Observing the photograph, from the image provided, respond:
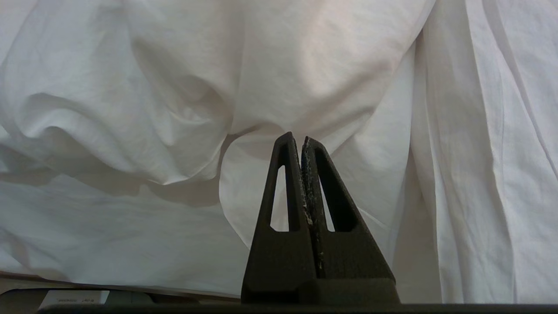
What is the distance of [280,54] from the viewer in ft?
0.451

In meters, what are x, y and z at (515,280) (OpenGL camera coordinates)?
(0.106, -0.055, -0.123)

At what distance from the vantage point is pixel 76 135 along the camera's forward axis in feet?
0.550

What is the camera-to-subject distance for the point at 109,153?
175 mm

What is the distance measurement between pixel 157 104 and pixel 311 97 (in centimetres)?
9.1

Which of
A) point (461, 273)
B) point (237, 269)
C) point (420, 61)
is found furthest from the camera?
point (237, 269)

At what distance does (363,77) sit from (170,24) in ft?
0.341

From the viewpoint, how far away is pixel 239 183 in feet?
0.630

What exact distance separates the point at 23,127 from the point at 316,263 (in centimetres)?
19.4

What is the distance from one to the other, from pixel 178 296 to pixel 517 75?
397 mm

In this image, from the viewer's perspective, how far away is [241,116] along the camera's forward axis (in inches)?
6.24

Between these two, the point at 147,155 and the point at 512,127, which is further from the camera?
the point at 147,155

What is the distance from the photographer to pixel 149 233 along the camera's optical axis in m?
0.302

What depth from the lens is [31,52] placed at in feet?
0.547

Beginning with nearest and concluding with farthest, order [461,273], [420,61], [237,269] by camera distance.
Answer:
[461,273] → [420,61] → [237,269]

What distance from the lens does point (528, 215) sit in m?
0.128

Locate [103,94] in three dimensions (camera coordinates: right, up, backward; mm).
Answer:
(-107, 38, -165)

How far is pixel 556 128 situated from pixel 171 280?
0.376 meters

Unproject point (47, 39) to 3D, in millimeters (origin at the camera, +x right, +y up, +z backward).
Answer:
(-143, 72, -167)

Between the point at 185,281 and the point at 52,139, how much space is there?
23.3cm

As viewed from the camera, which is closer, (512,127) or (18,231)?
(512,127)

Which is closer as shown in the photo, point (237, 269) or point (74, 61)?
point (74, 61)

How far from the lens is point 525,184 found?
13.1 centimetres
